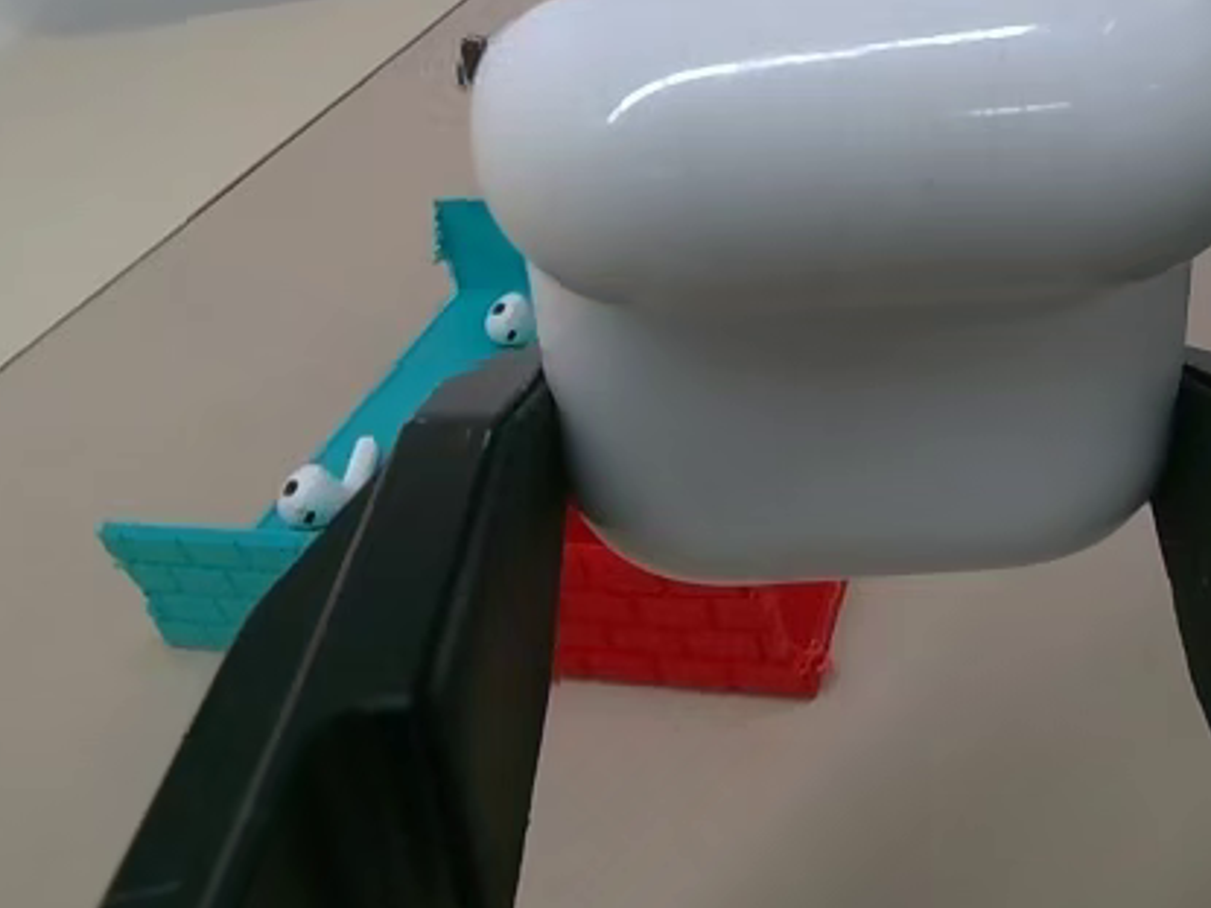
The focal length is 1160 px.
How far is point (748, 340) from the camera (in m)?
0.082
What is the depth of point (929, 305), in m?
0.081
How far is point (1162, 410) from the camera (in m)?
0.086
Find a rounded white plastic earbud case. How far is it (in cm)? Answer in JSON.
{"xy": [876, 275], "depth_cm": 7.2}
